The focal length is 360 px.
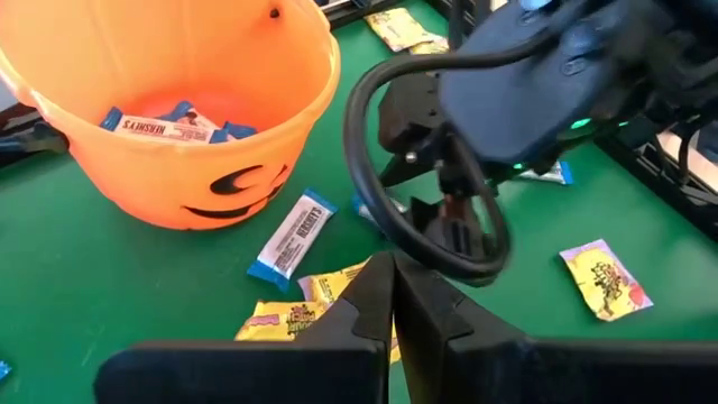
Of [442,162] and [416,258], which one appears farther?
[442,162]

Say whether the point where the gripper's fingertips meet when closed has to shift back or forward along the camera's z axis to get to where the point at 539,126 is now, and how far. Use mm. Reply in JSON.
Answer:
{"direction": "forward", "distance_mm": 37}

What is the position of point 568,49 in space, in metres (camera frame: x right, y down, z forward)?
(0.079, -0.060, 0.138)

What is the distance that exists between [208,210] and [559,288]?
0.333m

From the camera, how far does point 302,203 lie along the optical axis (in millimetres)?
313

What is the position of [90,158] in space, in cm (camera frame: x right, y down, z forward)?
(-13.5, -2.3, 17.9)

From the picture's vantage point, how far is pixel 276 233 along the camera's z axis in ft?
0.952

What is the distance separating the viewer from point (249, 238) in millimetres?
290

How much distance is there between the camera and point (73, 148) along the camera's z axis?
177 mm

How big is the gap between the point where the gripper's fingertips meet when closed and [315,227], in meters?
0.203

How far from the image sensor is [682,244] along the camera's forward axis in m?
0.458

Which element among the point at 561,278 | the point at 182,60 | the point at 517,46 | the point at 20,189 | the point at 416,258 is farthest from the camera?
the point at 561,278

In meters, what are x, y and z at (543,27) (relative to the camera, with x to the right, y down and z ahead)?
(0.072, -0.071, 0.143)

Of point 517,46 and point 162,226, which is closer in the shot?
point 517,46

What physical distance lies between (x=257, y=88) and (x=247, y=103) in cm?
2.0

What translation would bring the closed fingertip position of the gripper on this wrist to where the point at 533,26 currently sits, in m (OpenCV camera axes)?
(0.059, -0.091, 0.036)

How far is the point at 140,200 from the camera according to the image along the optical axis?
21.2 centimetres

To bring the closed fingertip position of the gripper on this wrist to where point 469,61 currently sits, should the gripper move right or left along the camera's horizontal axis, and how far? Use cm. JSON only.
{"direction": "right", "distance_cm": 3.2}

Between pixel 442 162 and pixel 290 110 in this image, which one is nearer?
pixel 442 162

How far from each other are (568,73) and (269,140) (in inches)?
5.29

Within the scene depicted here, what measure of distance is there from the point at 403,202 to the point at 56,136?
0.264m

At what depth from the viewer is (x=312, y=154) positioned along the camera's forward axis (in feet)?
1.148

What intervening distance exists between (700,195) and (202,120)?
615 millimetres

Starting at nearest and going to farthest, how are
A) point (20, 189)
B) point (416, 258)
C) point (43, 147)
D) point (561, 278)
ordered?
point (416, 258), point (43, 147), point (20, 189), point (561, 278)

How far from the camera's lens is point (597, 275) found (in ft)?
1.235

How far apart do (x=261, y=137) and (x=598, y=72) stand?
14.4 cm

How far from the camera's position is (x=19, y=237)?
0.795ft
